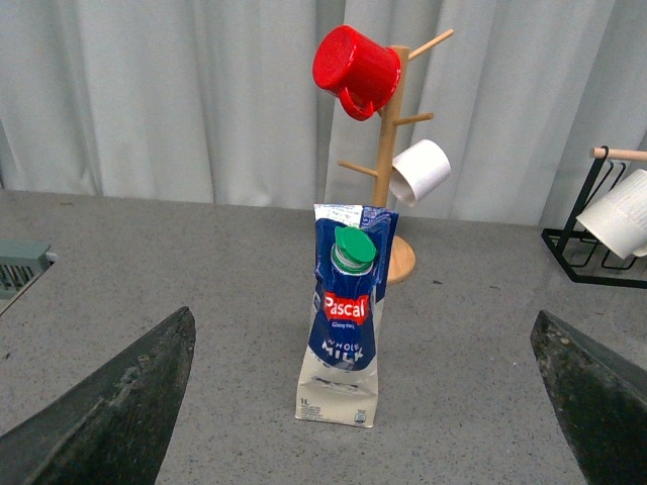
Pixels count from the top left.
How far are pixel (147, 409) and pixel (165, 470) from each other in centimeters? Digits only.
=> 31.2
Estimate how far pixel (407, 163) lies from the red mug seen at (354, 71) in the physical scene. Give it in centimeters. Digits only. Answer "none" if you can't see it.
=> 15.5
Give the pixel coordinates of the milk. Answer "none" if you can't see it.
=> (344, 318)
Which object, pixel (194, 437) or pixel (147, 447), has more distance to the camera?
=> pixel (194, 437)
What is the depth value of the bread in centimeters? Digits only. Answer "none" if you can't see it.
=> none
